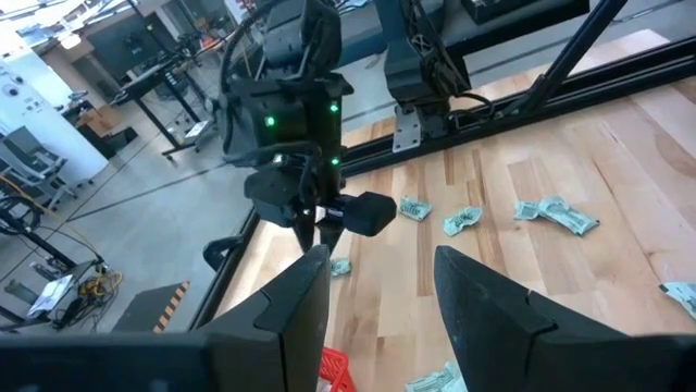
Measured at the fingertips, my distance to the red basket seen at (337, 369) is two hundred sixty-three millimetres.
